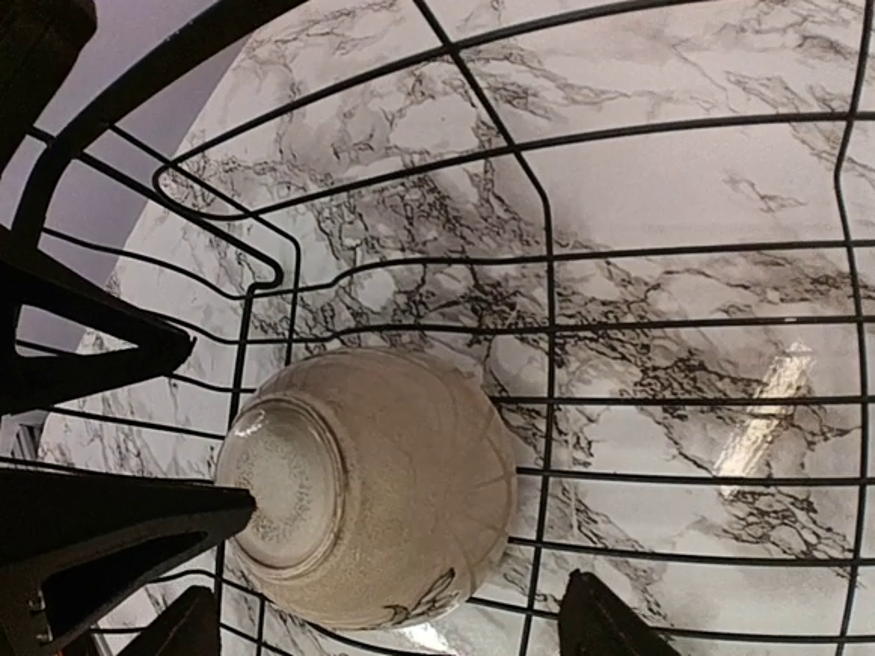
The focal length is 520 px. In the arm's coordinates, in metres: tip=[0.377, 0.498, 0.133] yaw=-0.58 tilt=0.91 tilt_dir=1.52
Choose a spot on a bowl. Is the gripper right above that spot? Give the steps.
Bowl: at (370, 453)
Going straight down, the gripper lands at: (548, 553)
Offset right in the picture ≈ -0.030 m
Offset up in the picture ≈ 0.037 m
Picture right, in the arm's axes = (cos(yaw), sin(yaw)) = (cos(-0.58), sin(-0.58)) = (0.836, -0.548)
Picture up, in the arm's axes = (-sin(yaw), cos(yaw)) = (0.548, 0.836)
Move = offset right * picture right + offset up * picture up = -0.030 * (0.836, -0.548) + 0.037 * (0.548, 0.836) = (-0.005, 0.047) m
Goal = tip + move = (0.377, 0.498) + (-0.005, 0.047) = (0.372, 0.545) m
Distance to move = sqrt((-0.005)^2 + 0.047^2) = 0.047 m
Lined up (within 0.02 m)? 0.047 >= 0.02, so no
